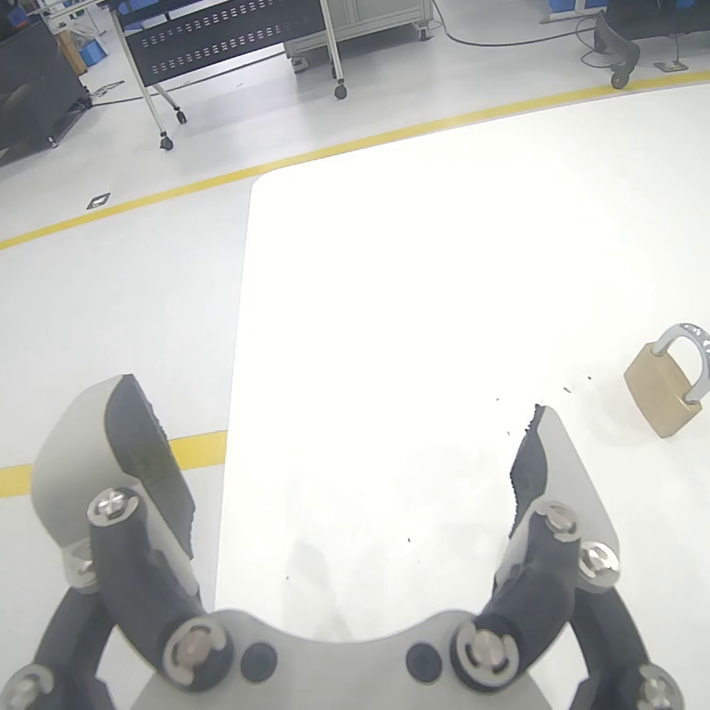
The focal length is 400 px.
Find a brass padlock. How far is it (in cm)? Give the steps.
Pixel: (670, 389)
Opposite edges: (647, 343), (701, 405)
Apparent size = √((701 - 647)² + (405 - 343)²) = 82 px
Physical size ≈ 4.5 cm
Depth = focal length · physical size / apparent size = 400 · 4.5 / 82 = 22.0 cm
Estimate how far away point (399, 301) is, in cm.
30.6
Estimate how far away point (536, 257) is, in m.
0.306
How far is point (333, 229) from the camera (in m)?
0.370
